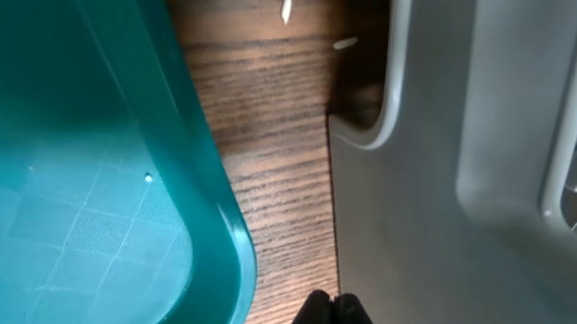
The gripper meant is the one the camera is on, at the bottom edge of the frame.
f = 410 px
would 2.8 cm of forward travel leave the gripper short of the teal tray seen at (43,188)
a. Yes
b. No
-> b. No
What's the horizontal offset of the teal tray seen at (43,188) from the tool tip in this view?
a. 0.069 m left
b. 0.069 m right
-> a. 0.069 m left
